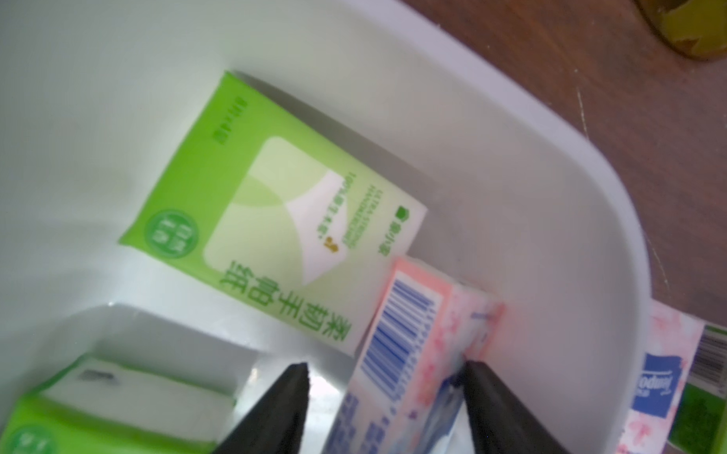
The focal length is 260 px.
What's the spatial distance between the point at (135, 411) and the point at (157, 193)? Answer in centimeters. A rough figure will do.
7 cm
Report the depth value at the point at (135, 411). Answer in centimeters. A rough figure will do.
9 cm
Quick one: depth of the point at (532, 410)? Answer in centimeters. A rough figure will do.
8 cm
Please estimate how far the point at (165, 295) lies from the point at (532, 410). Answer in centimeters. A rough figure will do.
14 cm
